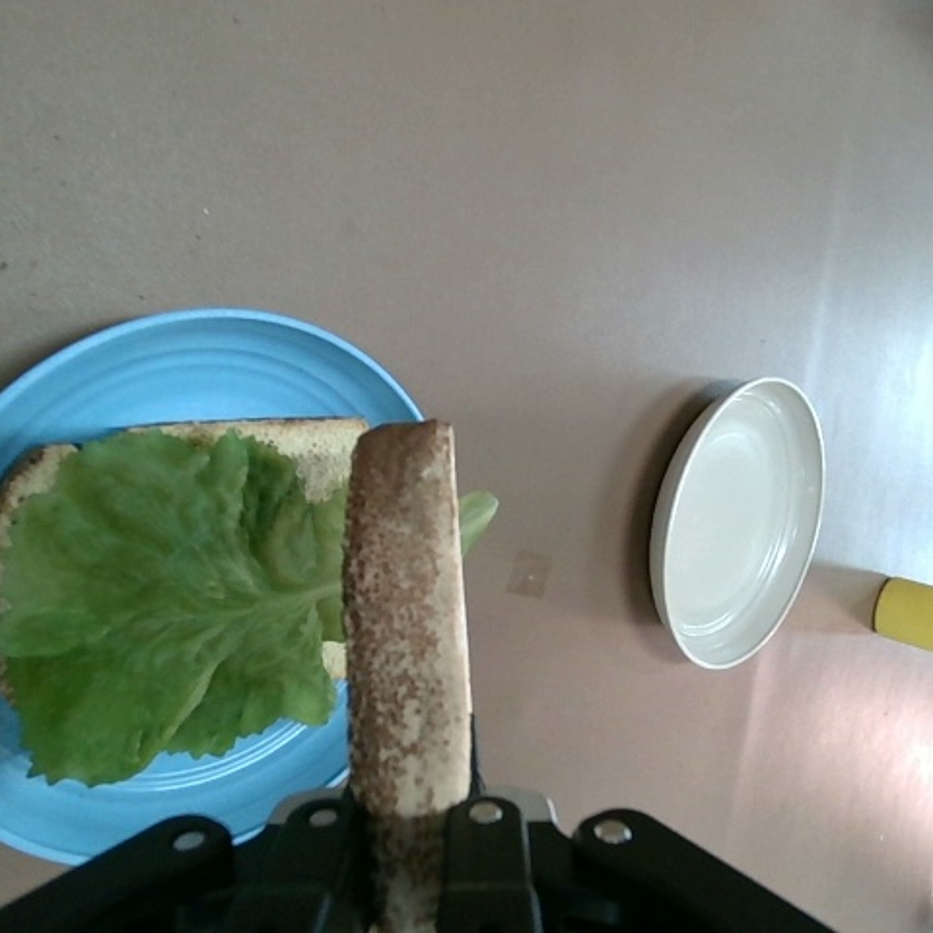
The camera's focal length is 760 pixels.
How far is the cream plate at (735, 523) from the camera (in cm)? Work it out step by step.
Physical span ≈ 19.7 cm
Opposite edges: (712, 668), (760, 380)
Span in pixels = √((760 - 712)² + (668 - 380)²) = 292 px
Distance = focal length × physical span / span in pixels = 760 × 19.7 / 292 = 51.3 cm
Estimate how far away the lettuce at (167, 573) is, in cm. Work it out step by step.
Physical span ≈ 9.6 cm
Opposite edges: (167, 436), (167, 749)
Span in pixels = 749 - 436 = 313 px
Distance = focal length × physical span / span in pixels = 760 × 9.6 / 313 = 23.3 cm
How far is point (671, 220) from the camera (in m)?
0.44
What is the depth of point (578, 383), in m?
0.41
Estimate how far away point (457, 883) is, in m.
0.09
